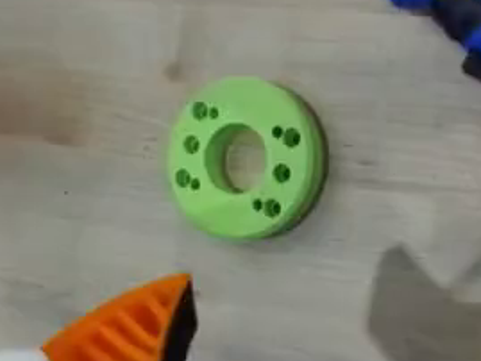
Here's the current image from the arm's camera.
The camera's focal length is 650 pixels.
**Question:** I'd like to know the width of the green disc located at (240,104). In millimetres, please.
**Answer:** 90

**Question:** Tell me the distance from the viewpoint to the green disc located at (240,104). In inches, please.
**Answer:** 13.9

